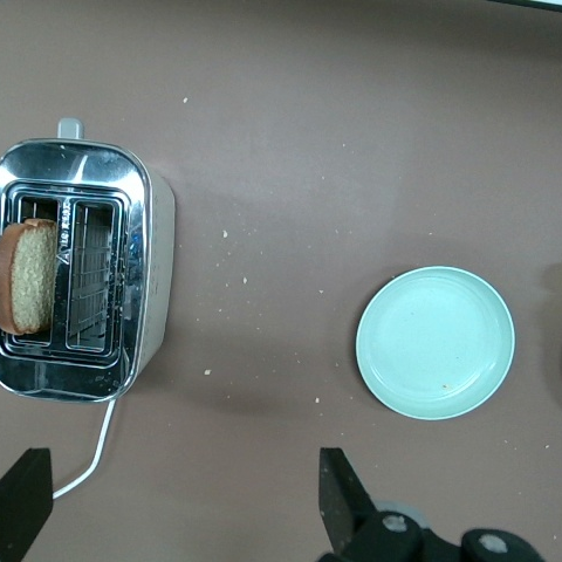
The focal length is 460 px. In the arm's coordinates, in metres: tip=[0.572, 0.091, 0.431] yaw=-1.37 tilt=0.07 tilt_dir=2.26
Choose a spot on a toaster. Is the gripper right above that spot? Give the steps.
Toaster: pixel (70, 268)
Spot straight below the gripper: (228, 293)
Gap right in the picture ≈ -0.139 m
Gap up in the picture ≈ 0.050 m
Picture right, in the arm's axes = (cos(yaw), sin(yaw)) = (cos(-1.37), sin(-1.37)) = (0.199, -0.980)
Picture up, in the arm's axes = (-sin(yaw), cos(yaw)) = (0.980, 0.199)
Move = gap right × picture right + gap up × picture up = -0.139 × (0.199, -0.980) + 0.050 × (0.980, 0.199) = (0.021, 0.146) m
Target = tip + move = (0.572, 0.091) + (0.021, 0.146) = (0.593, 0.237) m
Distance to move = √(0.021² + 0.146²) = 0.148 m
Lined up (within 0.02 m)? 0.148 ≥ 0.02, so no
